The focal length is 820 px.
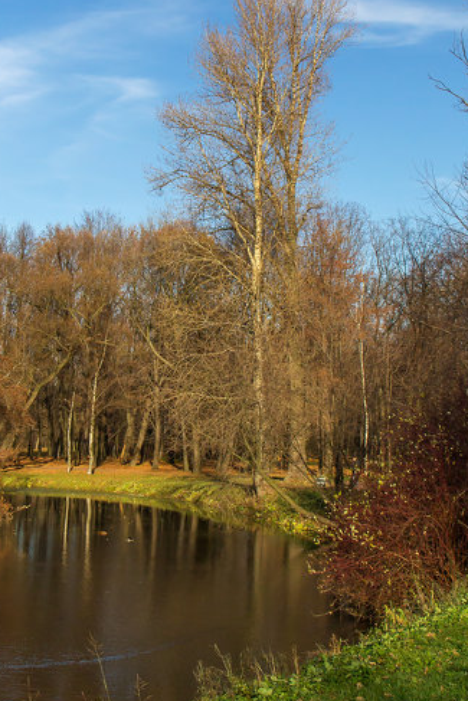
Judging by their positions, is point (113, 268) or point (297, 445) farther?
point (113, 268)

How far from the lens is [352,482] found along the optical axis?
18.3 metres

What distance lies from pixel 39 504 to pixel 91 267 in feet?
46.7

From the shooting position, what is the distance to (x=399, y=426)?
617 inches

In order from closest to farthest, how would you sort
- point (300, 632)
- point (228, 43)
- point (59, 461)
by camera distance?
1. point (300, 632)
2. point (228, 43)
3. point (59, 461)

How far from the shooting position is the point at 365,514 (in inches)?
560

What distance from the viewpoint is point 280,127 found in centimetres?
2942

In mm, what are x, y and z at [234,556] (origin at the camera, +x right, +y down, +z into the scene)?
(-10, 5140, 21284)

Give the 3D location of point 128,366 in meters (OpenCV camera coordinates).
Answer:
(-5.54, 0.80, 43.43)

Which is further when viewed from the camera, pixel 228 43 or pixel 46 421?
pixel 46 421

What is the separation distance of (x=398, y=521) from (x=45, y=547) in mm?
11050

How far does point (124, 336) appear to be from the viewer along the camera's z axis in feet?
138

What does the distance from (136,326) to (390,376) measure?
61.3 ft

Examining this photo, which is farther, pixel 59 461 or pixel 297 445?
pixel 59 461

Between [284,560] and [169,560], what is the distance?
9.21 feet

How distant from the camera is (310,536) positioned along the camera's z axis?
24.0 metres

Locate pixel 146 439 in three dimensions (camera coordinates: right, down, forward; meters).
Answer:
(-5.27, 5.28, 49.81)

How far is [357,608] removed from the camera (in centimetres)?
1503

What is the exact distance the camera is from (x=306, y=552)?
21.8 m

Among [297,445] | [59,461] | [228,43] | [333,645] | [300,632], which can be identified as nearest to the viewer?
[333,645]

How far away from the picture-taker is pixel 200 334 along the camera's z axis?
30.3 meters

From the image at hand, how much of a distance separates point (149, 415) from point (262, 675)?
32452mm

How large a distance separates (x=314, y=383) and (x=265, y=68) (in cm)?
1157
